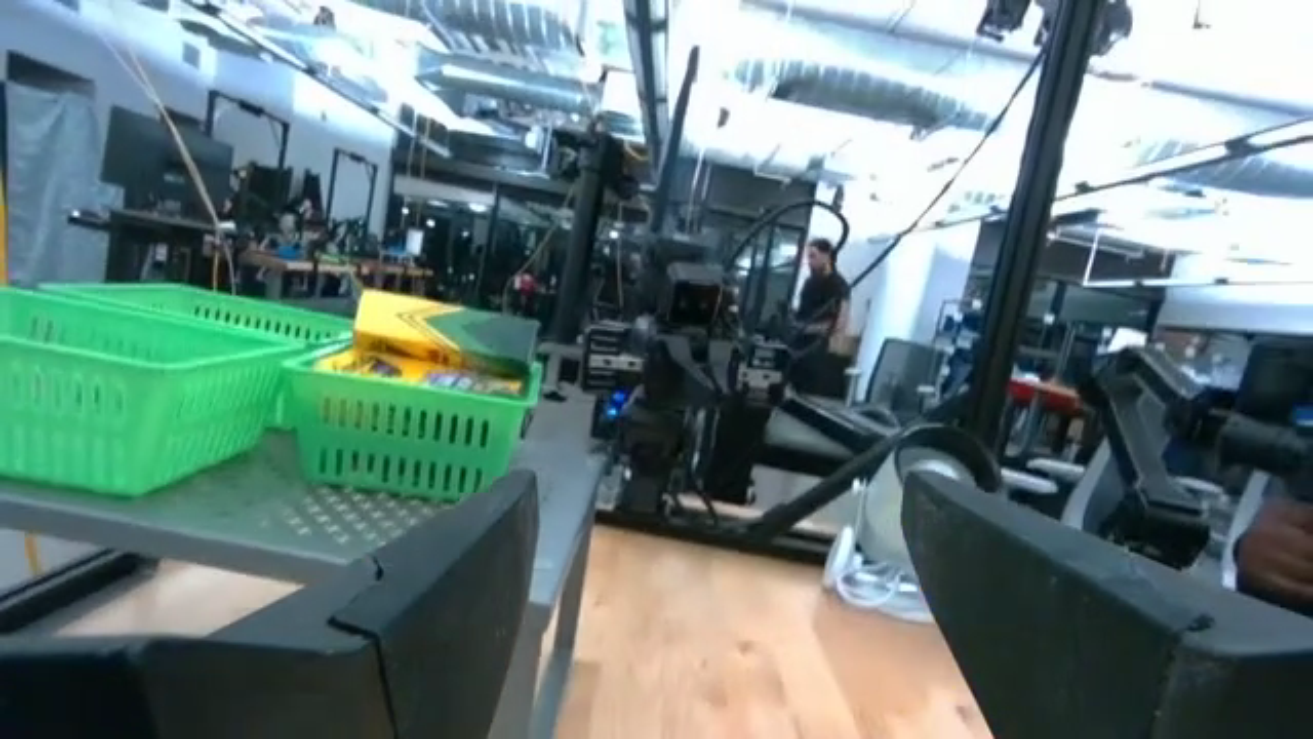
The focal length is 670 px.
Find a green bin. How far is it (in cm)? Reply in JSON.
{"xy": [399, 438], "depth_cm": 30.8}
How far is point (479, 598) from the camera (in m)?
0.08
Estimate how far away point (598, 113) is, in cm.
497.1
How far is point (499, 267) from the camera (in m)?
5.17
